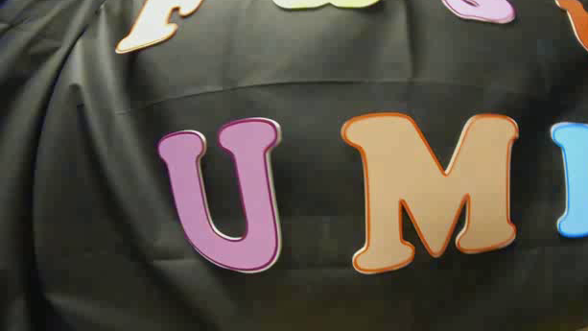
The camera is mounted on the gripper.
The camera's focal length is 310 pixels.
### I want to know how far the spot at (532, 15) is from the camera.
19.5in.

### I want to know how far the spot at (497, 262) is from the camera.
19.7in.

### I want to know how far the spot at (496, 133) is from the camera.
19.5in.

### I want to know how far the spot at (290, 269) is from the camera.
22.3in.

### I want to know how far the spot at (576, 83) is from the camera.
18.4in.

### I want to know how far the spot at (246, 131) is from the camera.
19.4in.

